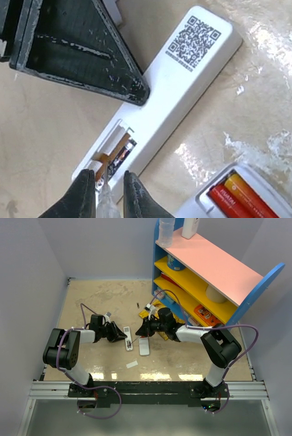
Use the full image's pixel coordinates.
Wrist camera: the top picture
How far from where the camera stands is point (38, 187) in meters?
0.291

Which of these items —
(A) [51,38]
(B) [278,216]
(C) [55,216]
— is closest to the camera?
(C) [55,216]

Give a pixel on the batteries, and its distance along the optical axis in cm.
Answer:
(252, 212), 18.2 cm

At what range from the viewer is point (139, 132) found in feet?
0.730

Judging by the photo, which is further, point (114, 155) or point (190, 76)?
point (114, 155)

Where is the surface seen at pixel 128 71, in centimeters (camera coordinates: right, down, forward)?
(-1.1, -2.3, 21.3)

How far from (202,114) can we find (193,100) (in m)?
0.012

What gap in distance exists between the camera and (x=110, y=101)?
26.7 centimetres

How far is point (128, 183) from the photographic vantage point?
0.123 m

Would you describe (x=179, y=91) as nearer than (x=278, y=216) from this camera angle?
No

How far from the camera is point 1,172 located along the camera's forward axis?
323mm

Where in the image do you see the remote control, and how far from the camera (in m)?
[201, 206], 0.195 m

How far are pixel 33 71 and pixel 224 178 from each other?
12.7 centimetres

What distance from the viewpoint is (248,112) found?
0.688 feet

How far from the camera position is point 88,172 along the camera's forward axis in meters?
0.140

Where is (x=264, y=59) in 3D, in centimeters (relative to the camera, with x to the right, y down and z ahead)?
(7.0, -2.9, 21.1)

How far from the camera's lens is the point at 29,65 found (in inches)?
7.72

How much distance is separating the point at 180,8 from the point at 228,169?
12.3cm

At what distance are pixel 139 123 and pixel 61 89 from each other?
108 millimetres
